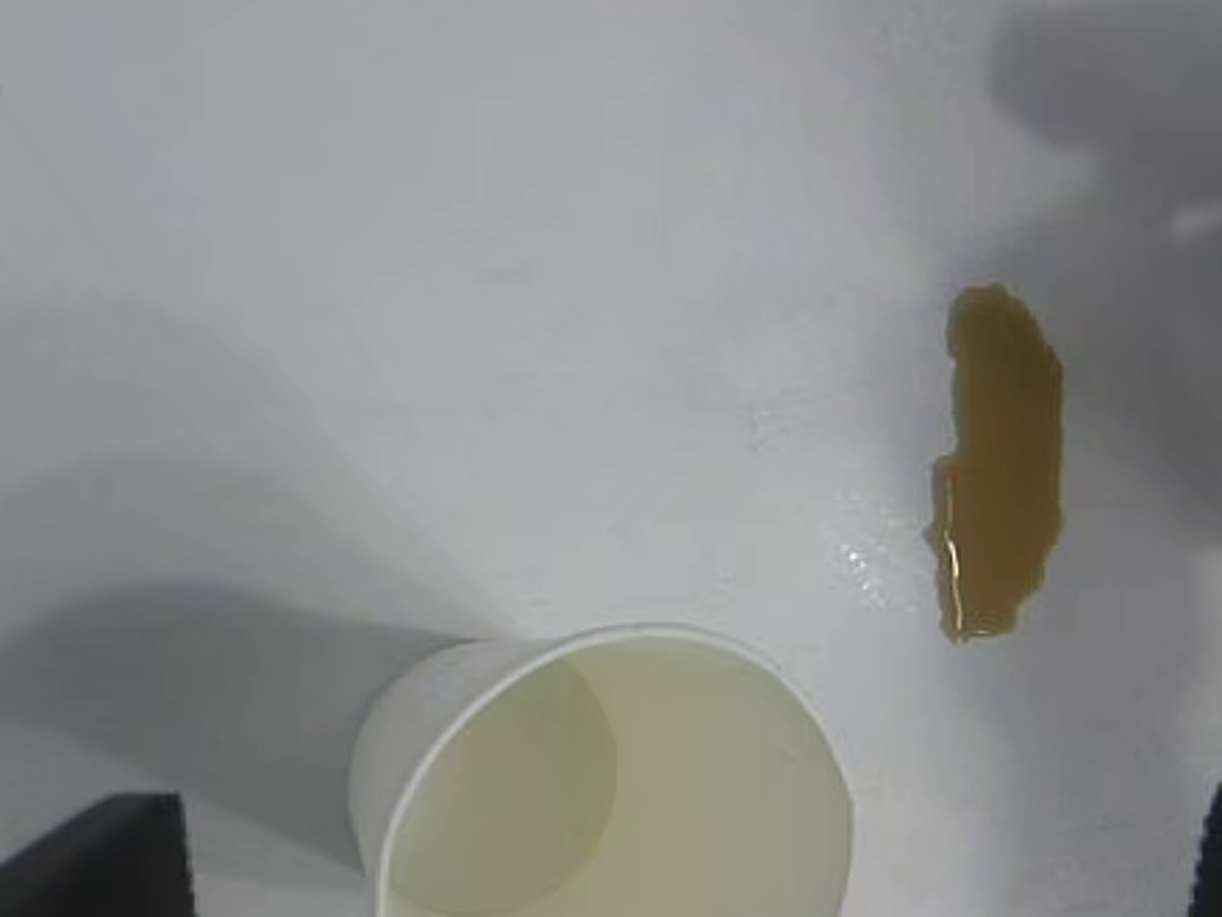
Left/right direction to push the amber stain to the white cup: left.
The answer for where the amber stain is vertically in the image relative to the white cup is up.
